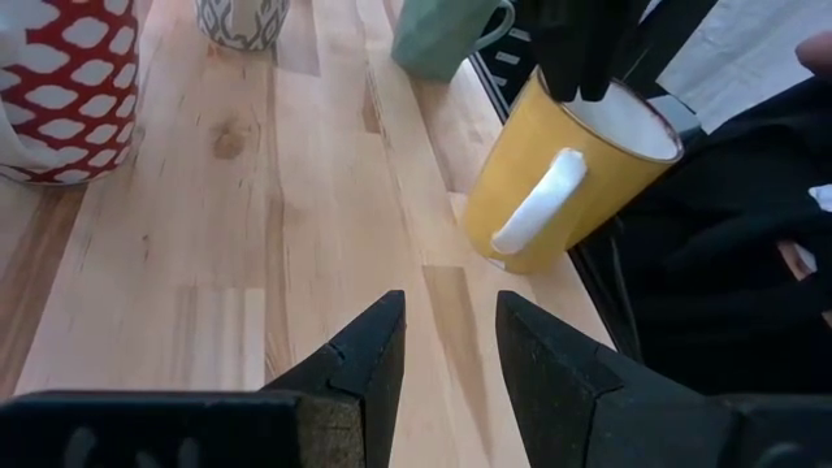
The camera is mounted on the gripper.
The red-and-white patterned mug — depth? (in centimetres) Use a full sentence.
From the lens, the red-and-white patterned mug is about 16 cm away.
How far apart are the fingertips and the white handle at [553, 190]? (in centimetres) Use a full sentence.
The distance from the fingertips to the white handle at [553, 190] is 13 cm.
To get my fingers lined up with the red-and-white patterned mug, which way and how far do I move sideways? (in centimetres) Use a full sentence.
The off-center distance of the red-and-white patterned mug from the gripper centerline is 14 cm left.
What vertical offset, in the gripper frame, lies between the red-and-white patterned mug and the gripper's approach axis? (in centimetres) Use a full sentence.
The up/down move of the end effector in its own frame that lines it up with the red-and-white patterned mug is 7 cm up.
